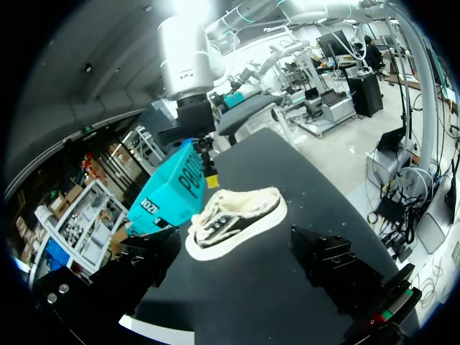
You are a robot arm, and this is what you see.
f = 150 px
**Question:** What are the coordinates, in inches, of the shoe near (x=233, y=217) in a camera-centered frame with axes x right, y down, z forward?
**Answer:** (0.0, 2.9, 10.7)

